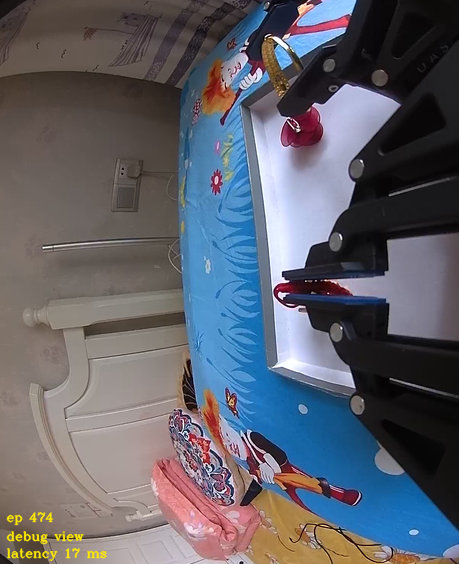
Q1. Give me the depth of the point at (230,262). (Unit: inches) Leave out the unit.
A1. 12.2

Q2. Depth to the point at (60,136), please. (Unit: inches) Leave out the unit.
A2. 18.8

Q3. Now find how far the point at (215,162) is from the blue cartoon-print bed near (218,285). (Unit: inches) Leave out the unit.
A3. 7.3

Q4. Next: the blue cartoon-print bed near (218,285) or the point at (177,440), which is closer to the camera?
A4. blue cartoon-print bed near (218,285)

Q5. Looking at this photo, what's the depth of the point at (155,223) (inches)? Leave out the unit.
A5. 28.6

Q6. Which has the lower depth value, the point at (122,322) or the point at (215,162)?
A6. point at (215,162)

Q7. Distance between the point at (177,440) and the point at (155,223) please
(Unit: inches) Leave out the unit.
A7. 27.8

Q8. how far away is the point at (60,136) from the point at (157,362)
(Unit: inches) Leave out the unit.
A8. 32.8

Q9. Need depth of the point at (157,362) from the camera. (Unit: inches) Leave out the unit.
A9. 30.5

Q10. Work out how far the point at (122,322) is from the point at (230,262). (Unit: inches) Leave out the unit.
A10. 21.5

